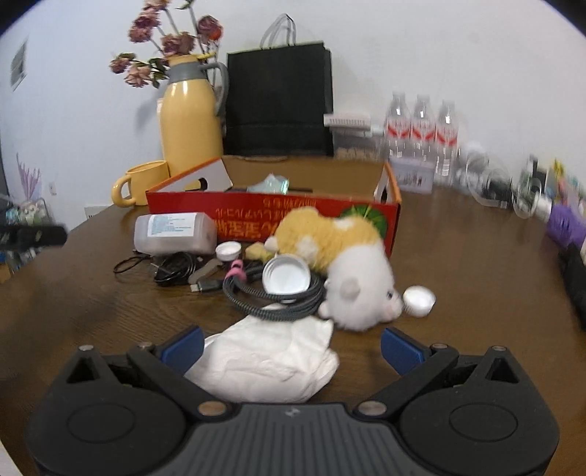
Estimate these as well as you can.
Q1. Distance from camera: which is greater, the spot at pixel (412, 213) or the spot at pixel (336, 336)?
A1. The spot at pixel (412, 213) is further.

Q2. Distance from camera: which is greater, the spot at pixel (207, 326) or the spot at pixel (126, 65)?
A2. The spot at pixel (126, 65) is further.

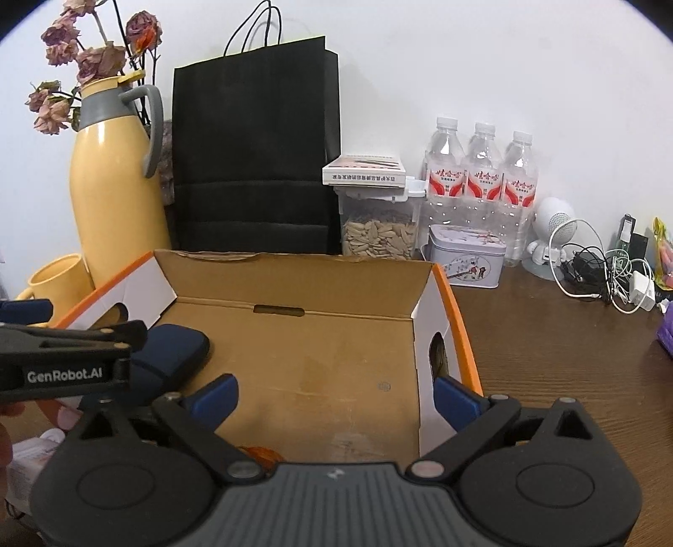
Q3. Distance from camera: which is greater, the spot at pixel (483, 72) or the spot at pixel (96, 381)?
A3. The spot at pixel (483, 72) is further.

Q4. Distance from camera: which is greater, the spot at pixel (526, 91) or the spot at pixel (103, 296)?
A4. The spot at pixel (526, 91) is further.

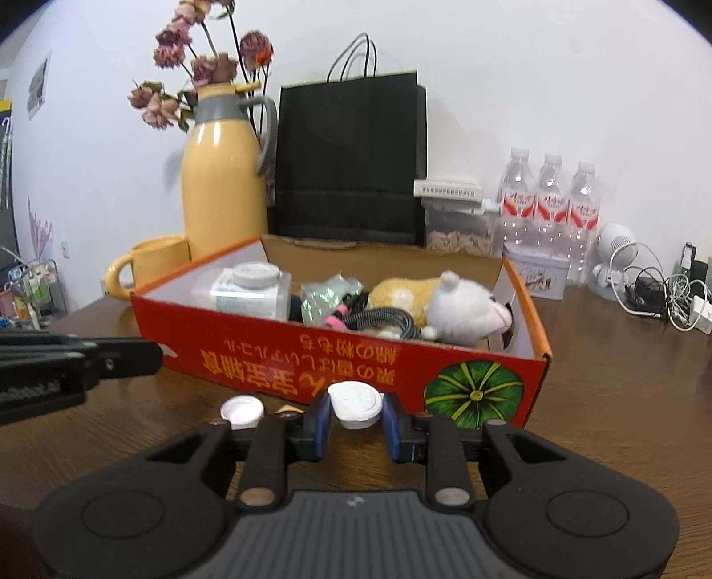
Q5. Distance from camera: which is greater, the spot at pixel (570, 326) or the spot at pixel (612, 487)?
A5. The spot at pixel (570, 326) is further.

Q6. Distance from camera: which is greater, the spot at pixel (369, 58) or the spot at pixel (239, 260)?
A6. The spot at pixel (369, 58) is further.

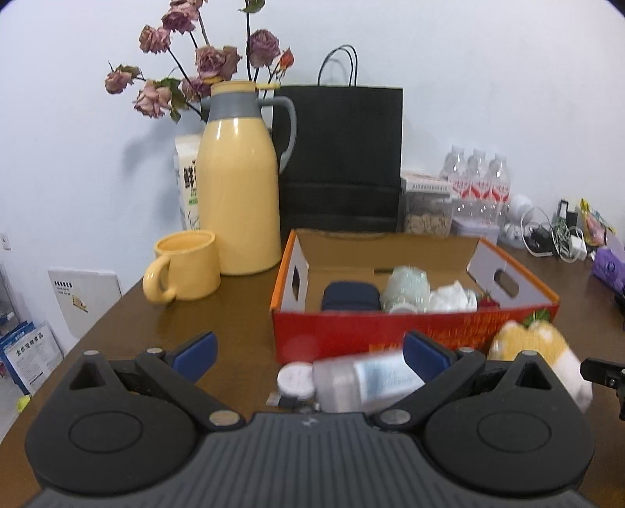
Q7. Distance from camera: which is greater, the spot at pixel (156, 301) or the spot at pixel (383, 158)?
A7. The spot at pixel (383, 158) is further.

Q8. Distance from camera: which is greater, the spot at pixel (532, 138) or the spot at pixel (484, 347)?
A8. The spot at pixel (532, 138) is further.

